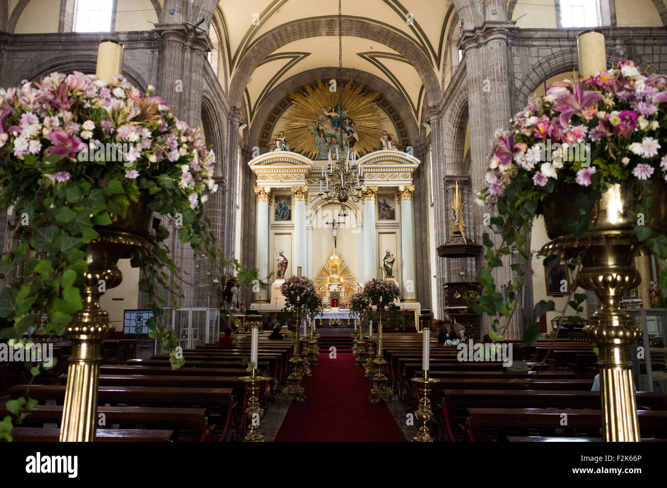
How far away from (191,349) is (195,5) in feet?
26.2

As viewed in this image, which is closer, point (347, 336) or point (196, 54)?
point (196, 54)

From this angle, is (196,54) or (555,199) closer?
(555,199)

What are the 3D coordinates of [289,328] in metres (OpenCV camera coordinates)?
(-0.99, 1.90, 10.83)

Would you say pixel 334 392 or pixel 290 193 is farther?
pixel 290 193

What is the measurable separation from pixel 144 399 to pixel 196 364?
7.52ft

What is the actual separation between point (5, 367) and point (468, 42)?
1053cm

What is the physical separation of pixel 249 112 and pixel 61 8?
351 inches

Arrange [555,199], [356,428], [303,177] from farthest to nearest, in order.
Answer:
1. [303,177]
2. [356,428]
3. [555,199]

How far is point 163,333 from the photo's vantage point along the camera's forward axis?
5.61ft

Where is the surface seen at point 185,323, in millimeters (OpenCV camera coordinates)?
(-3130, 1677, 10180)

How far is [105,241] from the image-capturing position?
138 centimetres

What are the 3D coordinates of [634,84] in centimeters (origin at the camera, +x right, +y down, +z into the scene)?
(87, -46, 138)

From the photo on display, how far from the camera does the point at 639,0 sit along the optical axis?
11336 mm

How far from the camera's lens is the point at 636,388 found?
5480mm

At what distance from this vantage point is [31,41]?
38.0 ft

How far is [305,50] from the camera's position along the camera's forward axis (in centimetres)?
1905

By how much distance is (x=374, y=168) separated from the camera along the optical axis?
20.1 m

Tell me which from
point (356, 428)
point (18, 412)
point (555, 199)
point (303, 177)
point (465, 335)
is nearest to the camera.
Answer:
point (18, 412)

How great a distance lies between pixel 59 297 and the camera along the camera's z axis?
119 centimetres

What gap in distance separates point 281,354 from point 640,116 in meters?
6.22

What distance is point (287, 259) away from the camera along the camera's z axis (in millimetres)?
20281

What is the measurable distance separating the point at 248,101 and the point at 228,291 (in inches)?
337
